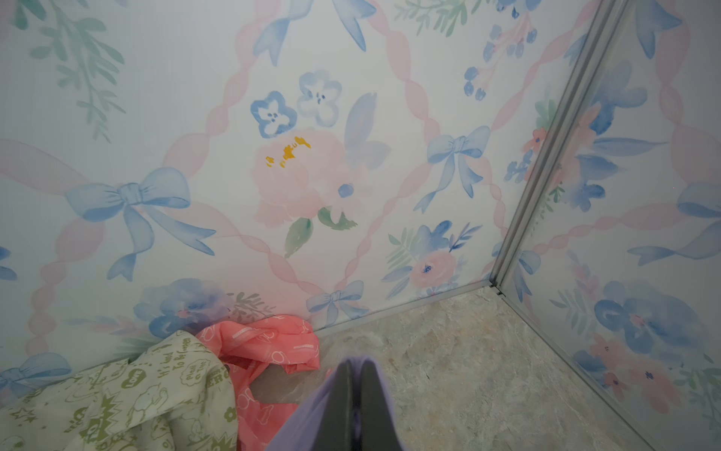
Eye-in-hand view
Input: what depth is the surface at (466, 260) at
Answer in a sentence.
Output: From the lens, the surface at (466, 260) is about 703 millimetres away.
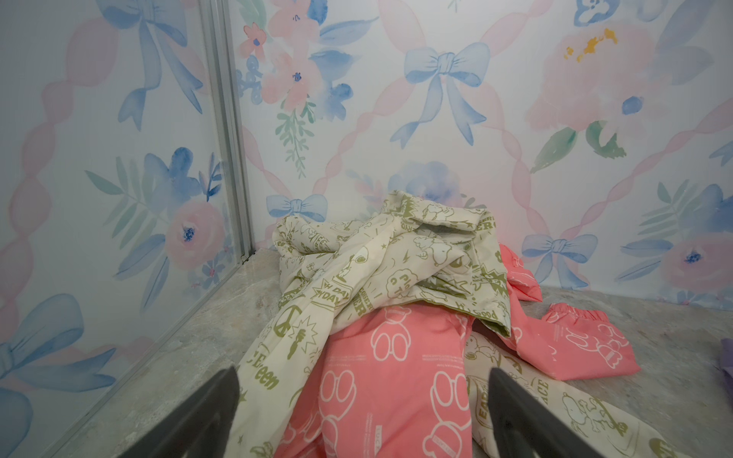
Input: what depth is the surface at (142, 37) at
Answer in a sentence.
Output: From the lens, the surface at (142, 37) is about 339 millimetres away.
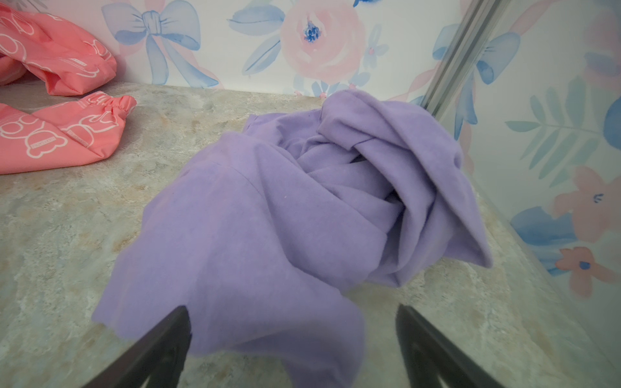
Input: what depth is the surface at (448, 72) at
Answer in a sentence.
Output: From the lens, the surface at (448, 72) is about 383 millimetres away.
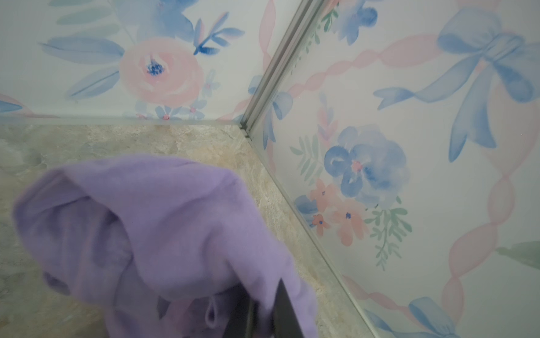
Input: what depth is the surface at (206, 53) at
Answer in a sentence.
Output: From the lens, the surface at (206, 53) is about 378 millimetres away.
